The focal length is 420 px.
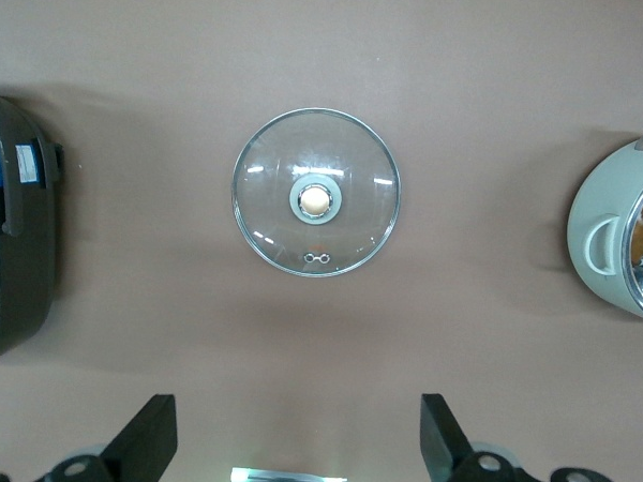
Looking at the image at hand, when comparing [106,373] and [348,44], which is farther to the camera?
[106,373]

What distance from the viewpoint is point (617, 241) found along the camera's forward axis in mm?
470

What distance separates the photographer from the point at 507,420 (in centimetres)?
66.4

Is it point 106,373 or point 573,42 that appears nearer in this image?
point 573,42

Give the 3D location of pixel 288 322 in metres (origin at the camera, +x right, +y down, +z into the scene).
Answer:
(-0.050, 0.125, 0.634)

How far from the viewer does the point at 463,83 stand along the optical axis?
56.3cm

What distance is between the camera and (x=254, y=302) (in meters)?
0.628

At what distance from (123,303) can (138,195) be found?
0.168m

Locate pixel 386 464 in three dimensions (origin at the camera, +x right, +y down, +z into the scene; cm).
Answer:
(10.8, 37.3, 68.2)

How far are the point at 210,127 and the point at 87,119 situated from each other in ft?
0.561

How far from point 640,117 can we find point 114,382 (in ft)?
2.870

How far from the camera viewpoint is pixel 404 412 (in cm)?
66.3

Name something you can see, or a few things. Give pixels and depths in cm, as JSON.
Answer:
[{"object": "lid", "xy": [316, 192], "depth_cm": 53.8}]

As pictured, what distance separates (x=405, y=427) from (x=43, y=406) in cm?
58.8

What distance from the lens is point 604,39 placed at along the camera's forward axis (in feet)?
1.805

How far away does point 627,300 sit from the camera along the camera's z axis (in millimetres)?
506

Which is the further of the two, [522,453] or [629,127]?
[522,453]

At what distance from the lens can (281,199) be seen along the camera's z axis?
0.597m
